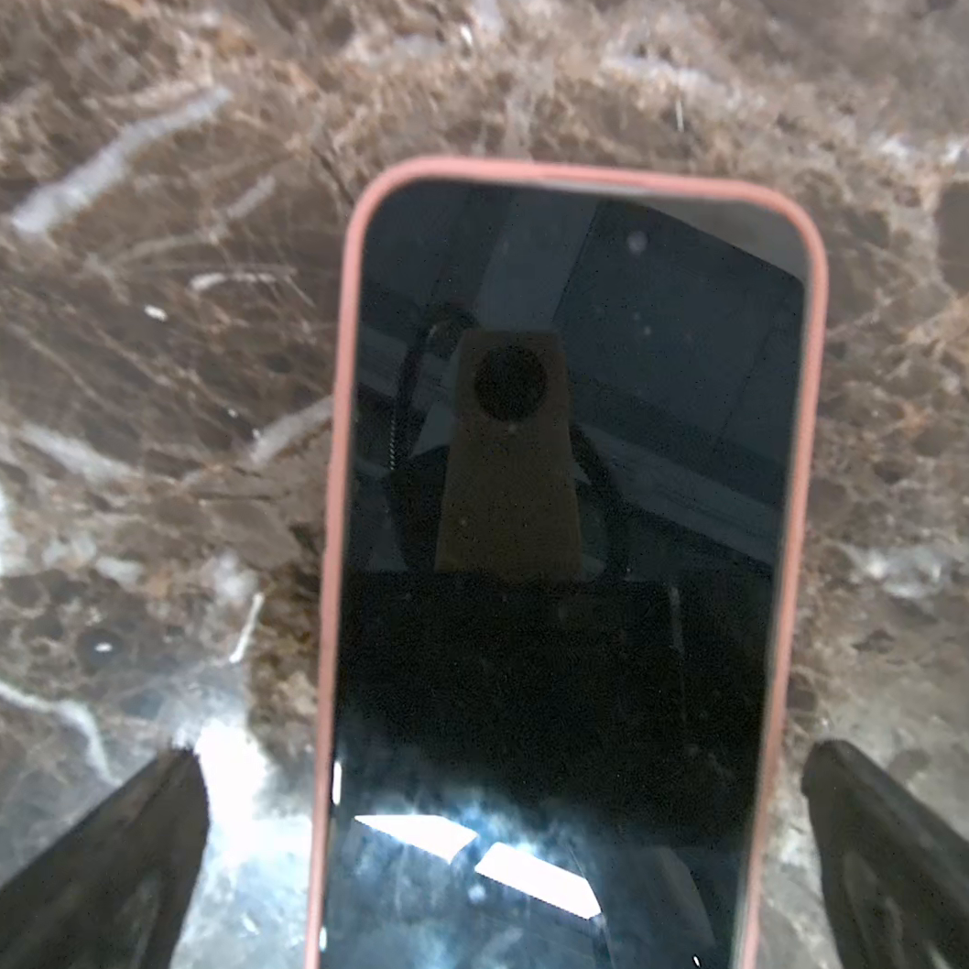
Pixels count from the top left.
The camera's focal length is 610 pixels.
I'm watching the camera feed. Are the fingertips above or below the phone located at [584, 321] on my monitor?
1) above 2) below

2)

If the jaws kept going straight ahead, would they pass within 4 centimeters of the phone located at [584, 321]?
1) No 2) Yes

1)

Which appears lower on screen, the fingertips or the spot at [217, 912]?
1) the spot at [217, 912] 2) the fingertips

1)

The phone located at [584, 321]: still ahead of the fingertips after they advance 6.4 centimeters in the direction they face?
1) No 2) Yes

1)

